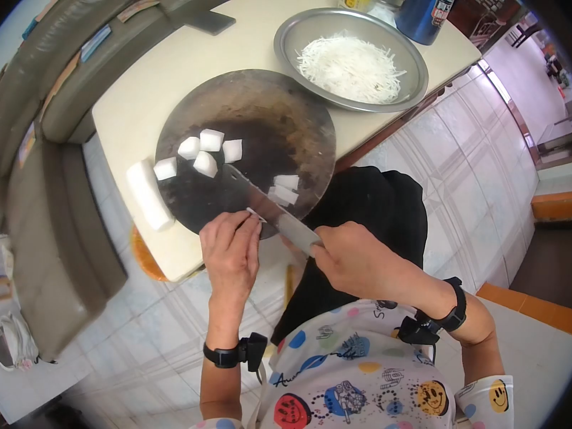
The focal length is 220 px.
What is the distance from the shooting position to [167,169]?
32.1 cm

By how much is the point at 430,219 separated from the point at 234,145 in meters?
0.89

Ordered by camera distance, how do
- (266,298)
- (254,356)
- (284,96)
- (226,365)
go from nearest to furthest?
(226,365), (254,356), (284,96), (266,298)

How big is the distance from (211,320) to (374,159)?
80.9 centimetres

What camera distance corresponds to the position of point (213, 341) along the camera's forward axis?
278mm

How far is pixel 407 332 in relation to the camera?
0.22m

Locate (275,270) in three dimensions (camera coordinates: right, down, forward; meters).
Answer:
(-0.037, 0.212, 0.821)

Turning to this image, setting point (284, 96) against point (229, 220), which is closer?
point (229, 220)

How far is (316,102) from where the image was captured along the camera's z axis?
1.081ft

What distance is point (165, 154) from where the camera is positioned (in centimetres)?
33.9

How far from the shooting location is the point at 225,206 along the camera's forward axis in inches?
12.83

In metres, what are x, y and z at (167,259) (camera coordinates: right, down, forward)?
(-0.221, 0.083, 0.364)

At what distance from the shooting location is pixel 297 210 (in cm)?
32.4

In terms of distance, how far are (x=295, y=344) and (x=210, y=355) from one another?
139 millimetres

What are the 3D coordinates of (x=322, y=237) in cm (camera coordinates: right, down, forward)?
(3.9, 2.4, 23.1)

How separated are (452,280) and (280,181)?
0.915 ft

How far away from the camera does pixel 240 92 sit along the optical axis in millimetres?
337

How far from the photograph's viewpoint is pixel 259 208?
31.8 centimetres

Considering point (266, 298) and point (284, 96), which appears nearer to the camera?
point (284, 96)

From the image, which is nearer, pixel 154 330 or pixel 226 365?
pixel 226 365

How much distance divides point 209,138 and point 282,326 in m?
0.39

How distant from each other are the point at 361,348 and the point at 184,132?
1.491 ft

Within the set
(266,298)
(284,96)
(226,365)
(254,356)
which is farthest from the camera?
(266,298)
